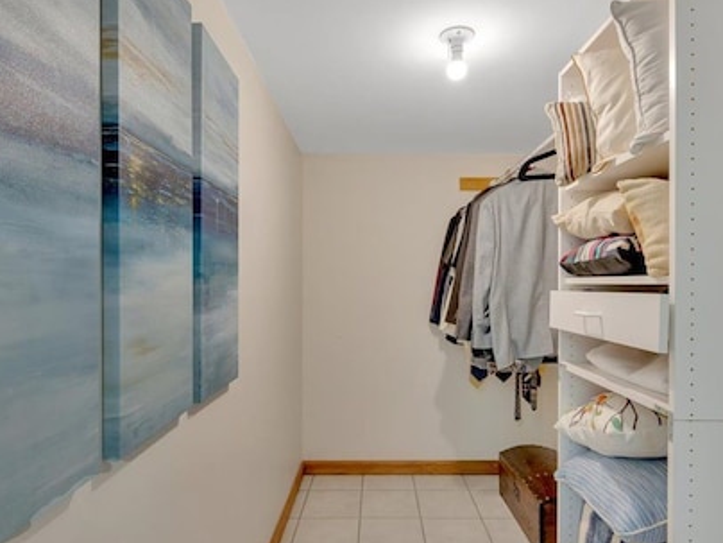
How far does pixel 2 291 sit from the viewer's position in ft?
2.08

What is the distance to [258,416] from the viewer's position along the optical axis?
7.25ft

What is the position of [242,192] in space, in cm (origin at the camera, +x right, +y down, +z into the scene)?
(-44, -29, 195)

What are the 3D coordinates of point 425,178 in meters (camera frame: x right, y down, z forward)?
(0.45, -0.65, 3.69)

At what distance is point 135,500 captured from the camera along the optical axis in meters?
1.07

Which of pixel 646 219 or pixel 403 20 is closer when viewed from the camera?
pixel 646 219

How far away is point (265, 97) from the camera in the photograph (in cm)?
243

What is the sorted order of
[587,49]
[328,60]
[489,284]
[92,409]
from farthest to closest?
[489,284], [328,60], [587,49], [92,409]

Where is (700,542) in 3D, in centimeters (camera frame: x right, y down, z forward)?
(75, 60, 114)

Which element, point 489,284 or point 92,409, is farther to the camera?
point 489,284

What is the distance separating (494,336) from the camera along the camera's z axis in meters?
2.70

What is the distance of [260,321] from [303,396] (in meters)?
1.55

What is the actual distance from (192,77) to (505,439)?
3153 mm

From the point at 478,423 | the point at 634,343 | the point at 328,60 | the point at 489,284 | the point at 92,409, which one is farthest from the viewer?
the point at 478,423

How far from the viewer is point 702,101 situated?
1161mm

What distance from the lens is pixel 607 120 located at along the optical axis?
1535 millimetres

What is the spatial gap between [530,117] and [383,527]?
236cm

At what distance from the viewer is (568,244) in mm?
1902

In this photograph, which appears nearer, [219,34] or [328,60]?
[219,34]

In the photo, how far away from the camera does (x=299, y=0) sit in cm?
172

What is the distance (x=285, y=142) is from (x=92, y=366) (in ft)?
7.65

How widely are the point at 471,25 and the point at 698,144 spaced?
100 centimetres

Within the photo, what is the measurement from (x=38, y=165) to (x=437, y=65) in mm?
1824
